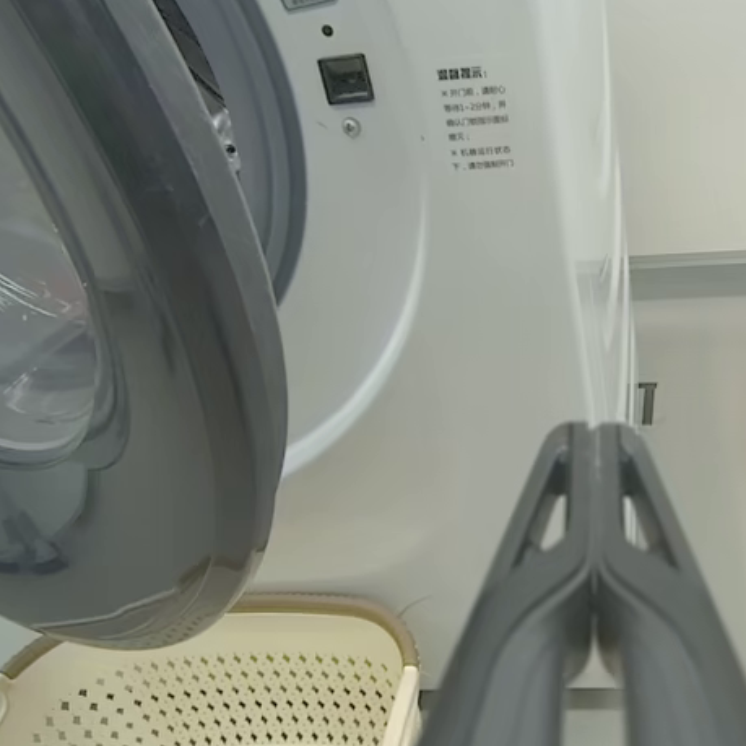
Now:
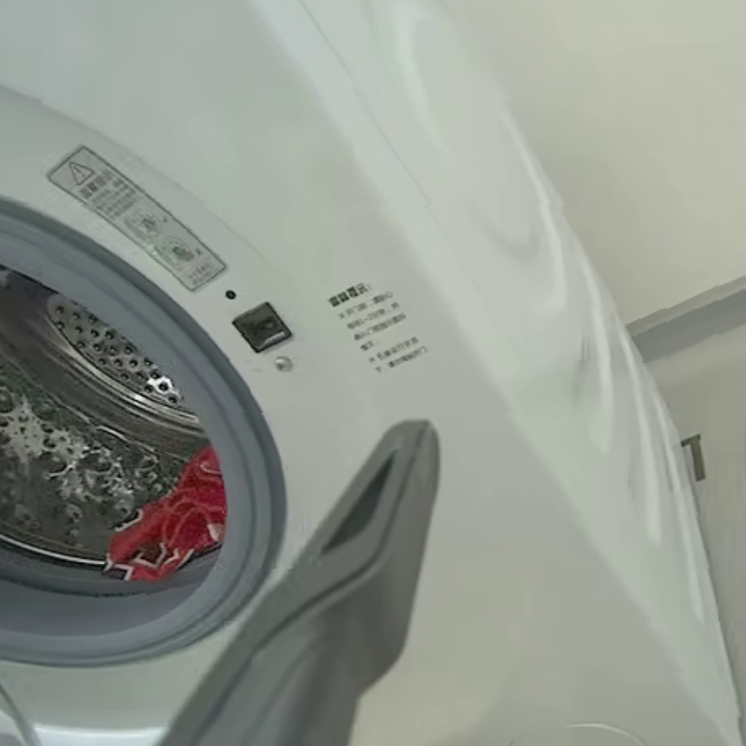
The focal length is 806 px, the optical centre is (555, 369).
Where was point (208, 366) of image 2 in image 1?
[273, 103]
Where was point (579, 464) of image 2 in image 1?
[592, 345]
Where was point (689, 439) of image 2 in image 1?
[646, 384]
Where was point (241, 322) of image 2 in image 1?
[326, 65]
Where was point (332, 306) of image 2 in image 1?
[438, 80]
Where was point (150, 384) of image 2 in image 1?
hidden
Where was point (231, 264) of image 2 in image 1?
out of view
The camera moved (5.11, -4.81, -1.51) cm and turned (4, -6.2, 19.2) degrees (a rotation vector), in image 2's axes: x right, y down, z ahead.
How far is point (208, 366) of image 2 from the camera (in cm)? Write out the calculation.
In image 1: (273, 103)
Lens distortion: small
With the camera's turn undone = (273, 103) rotated by (-4, 6.2, -19.2) degrees = (312, 258)
Parallax in y = 258 - 366 = -108 px
Pixels from centre = 258 - 369 = -111 px
Depth = (focal length · move down - pixels from centre · move ahead) / parallax = (806 · (-4.81) - (-111) · (-1.51)) / (-108) = (-3876.86 - 167.61) / (-108) = -4044.47 / (-108) = 37.4 cm
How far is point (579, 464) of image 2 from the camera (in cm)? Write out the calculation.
In image 1: (592, 345)
Lens distortion: small
With the camera's turn undone = (592, 345) rotated by (-4, 6.2, -19.2) degrees = (678, 375)
Parallax in x = 678 - 579 = 99 px
Pixels from centre = 678 - 555 = 123 px
Depth = (focal length · move right - pixels from centre · move ahead) / parallax = (806 · 5.11 - 123 · (-1.51)) / 99 = (4118.66 - (-185.73)) / 99 = 4304.39 / 99 = 43.5 cm
